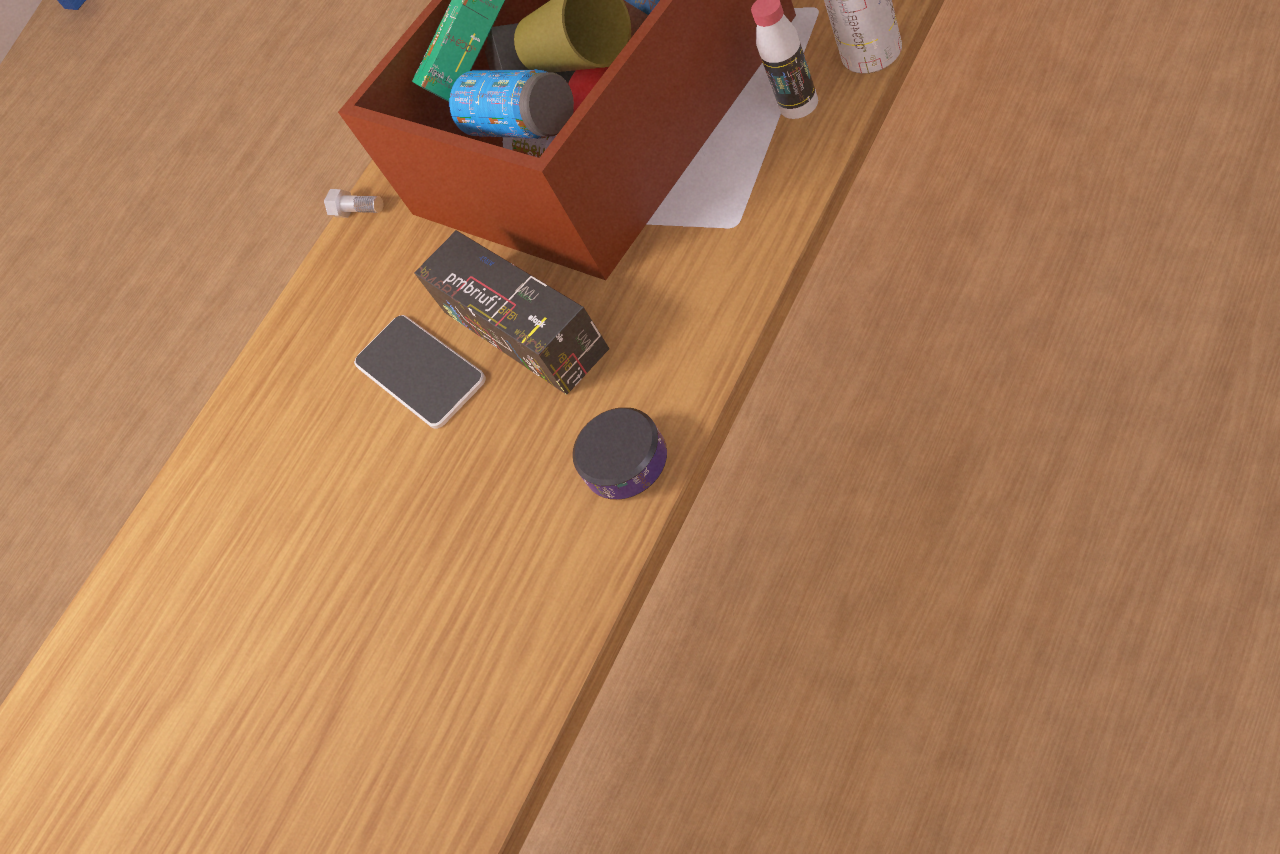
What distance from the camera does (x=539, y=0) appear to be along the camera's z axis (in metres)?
1.570

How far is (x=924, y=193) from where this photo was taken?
2352mm

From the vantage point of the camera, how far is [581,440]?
4.033 feet

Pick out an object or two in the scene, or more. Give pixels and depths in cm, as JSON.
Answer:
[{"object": "jar", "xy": [511, 103], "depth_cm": 128.8}, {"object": "box", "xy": [513, 311], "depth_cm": 129.6}]

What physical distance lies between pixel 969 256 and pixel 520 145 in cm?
104.3

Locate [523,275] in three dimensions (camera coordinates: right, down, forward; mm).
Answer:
(-117, -153, 1318)

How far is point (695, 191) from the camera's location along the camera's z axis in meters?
1.401

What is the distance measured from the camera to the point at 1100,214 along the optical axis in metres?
2.197

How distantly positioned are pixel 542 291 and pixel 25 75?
3044 mm

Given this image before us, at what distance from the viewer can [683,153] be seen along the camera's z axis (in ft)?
4.629

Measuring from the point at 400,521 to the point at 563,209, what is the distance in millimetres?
349

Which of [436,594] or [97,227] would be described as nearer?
[436,594]

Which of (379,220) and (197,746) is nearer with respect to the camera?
(197,746)

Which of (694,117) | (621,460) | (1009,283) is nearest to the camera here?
(621,460)

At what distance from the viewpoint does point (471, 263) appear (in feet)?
4.441

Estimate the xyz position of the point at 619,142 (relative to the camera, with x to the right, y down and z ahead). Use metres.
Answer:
(-0.021, -0.287, 1.320)

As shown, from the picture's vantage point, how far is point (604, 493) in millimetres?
1213

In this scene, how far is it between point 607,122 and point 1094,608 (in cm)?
103.4
